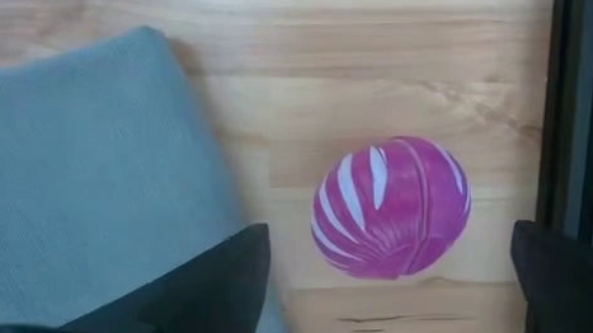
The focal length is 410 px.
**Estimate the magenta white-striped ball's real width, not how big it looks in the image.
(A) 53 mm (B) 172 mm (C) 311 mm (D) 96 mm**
(A) 53 mm

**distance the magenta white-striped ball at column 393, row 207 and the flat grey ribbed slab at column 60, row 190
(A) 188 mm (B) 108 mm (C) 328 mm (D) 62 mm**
(B) 108 mm

